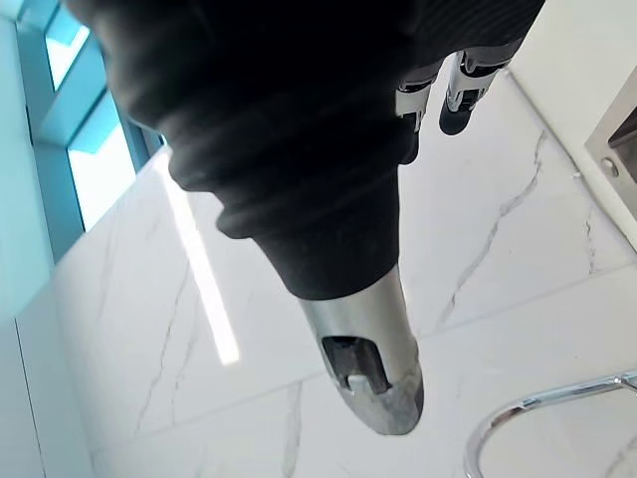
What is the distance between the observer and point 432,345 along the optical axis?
430mm

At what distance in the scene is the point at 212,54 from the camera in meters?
0.04

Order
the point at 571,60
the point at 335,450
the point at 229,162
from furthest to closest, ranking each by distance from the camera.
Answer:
the point at 335,450, the point at 571,60, the point at 229,162

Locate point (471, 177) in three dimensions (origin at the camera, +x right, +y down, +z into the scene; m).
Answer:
(0.228, -0.105, 0.431)

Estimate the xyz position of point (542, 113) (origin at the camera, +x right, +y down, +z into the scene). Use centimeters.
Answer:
(30.3, -18.2, 39.4)

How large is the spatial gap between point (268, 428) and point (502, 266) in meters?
0.46

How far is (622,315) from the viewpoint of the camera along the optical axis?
336mm

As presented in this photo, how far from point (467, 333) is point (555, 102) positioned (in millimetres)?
313

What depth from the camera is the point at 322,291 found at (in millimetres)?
56

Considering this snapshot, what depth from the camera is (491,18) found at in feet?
0.25

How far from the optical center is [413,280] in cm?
45.3

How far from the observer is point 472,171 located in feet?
1.42

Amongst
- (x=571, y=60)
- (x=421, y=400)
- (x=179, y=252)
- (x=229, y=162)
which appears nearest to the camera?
(x=229, y=162)

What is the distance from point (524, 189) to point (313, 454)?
50.5 cm

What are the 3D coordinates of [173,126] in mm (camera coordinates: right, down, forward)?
(-21, -19, 46)

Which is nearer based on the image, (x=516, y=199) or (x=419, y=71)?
(x=419, y=71)

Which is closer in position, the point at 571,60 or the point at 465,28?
the point at 465,28

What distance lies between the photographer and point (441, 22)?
0.08 metres

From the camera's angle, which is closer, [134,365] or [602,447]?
[602,447]

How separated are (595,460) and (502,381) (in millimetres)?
114

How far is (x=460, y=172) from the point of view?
0.44 metres

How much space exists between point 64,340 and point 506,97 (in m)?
1.15

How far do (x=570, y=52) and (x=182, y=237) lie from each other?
0.69 meters
